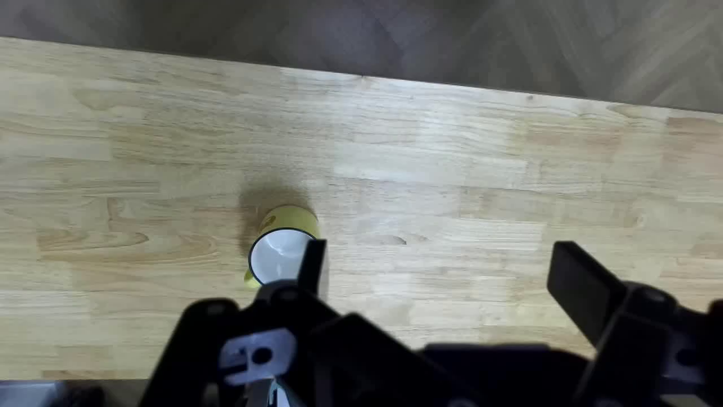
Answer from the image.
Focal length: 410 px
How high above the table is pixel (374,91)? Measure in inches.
0.0 inches
